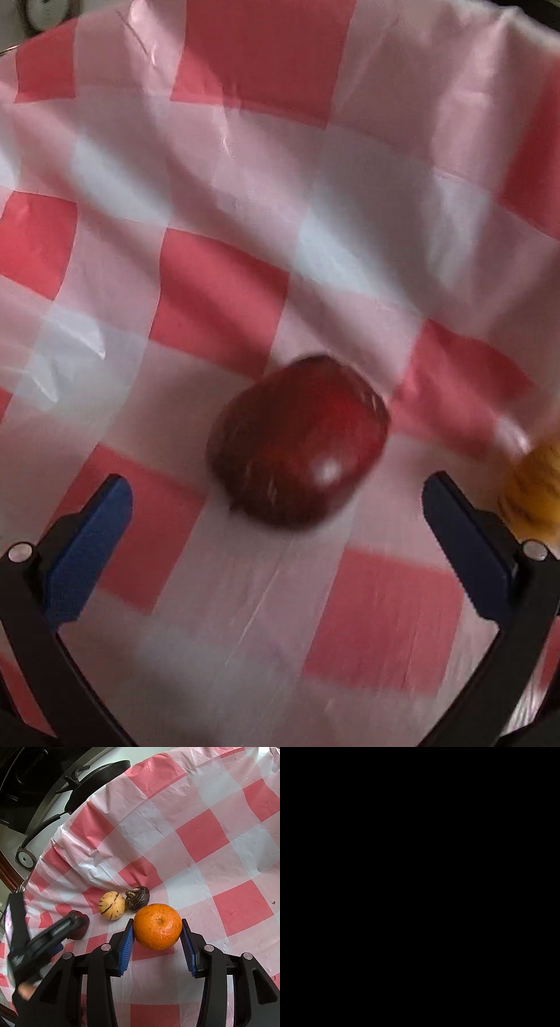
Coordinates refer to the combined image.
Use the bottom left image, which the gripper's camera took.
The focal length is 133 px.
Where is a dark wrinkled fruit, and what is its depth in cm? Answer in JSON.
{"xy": [138, 898], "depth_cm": 19.0}
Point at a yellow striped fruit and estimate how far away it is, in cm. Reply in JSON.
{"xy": [112, 905], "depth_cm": 18.7}
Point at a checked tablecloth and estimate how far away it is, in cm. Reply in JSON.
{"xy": [243, 855], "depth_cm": 13.8}
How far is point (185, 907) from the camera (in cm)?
16.0
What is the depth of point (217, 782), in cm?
10.8
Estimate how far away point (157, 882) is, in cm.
20.4
